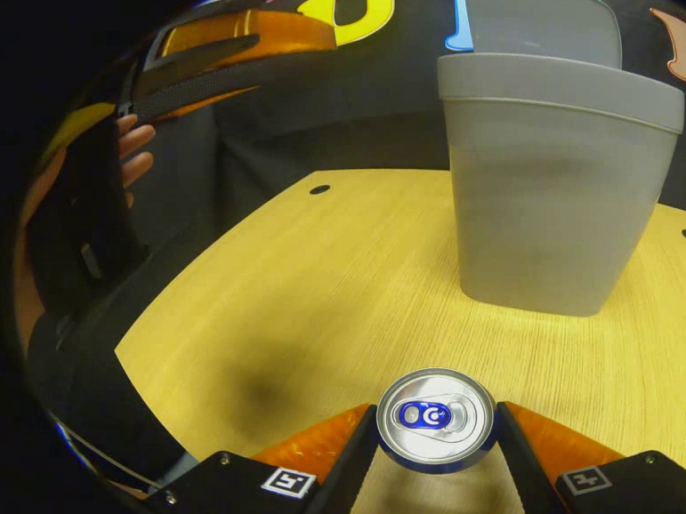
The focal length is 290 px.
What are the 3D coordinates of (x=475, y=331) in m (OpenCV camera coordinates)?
(0.134, 0.087, 0.258)

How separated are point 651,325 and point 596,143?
259 mm

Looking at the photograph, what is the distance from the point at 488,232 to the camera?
22.7 cm

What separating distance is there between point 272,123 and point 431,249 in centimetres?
69.6

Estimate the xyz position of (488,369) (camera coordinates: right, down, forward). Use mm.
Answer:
(130, 119, 217)

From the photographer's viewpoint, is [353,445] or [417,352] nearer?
[353,445]

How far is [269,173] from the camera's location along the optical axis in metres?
0.879

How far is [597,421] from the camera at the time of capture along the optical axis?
0.411 ft

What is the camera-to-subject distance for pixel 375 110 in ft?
2.021

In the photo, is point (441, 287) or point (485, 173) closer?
point (485, 173)

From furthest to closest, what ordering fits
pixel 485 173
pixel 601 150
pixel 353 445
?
pixel 485 173, pixel 601 150, pixel 353 445

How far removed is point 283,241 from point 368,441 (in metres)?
0.462

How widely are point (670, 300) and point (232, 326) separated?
0.616 m

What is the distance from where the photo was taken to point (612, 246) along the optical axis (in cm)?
16.0

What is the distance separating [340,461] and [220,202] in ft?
3.476

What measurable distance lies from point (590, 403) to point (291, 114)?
937mm

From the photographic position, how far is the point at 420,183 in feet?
1.922

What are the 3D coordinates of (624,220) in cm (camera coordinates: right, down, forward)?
(21.6, -4.4, 14.0)

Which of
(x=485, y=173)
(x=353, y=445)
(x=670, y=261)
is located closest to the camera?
(x=353, y=445)

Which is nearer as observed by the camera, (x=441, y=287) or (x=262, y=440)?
(x=262, y=440)

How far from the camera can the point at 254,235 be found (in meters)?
0.602

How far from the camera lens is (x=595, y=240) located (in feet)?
0.547

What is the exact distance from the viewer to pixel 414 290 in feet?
1.096
